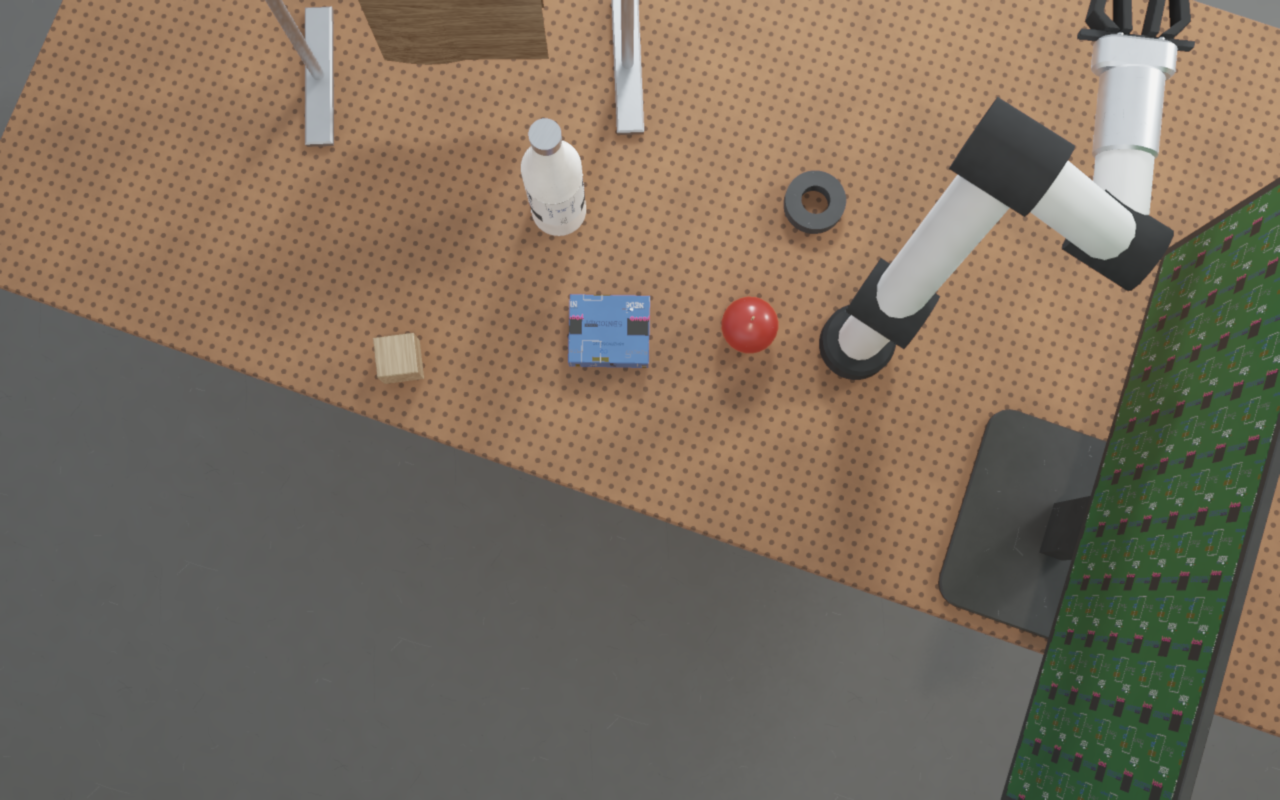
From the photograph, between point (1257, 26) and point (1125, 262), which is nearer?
point (1125, 262)

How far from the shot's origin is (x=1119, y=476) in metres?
1.133

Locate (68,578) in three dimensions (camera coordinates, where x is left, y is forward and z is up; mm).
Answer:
(941, 2067, -294)

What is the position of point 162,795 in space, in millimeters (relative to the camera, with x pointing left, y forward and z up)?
(767, 2017, -636)

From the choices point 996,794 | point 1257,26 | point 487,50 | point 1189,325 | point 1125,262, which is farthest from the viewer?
point 996,794

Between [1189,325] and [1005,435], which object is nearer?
[1189,325]

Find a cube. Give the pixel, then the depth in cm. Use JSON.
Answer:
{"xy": [398, 358], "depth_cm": 131.3}

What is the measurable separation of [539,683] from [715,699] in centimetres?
28.8

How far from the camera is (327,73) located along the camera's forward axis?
54.76 inches

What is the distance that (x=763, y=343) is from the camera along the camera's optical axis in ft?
4.324

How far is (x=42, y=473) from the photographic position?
2093 millimetres

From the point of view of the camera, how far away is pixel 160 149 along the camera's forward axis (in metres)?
1.389

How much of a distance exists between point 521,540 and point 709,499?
31.68 inches

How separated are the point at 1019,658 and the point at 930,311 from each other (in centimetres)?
111.4

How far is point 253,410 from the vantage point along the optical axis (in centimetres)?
211.2

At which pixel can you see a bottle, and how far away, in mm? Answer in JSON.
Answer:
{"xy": [553, 180], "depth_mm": 1219}

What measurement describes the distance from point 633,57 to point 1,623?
1446mm

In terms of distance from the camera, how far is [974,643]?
2.064m

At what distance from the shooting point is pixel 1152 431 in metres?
1.091
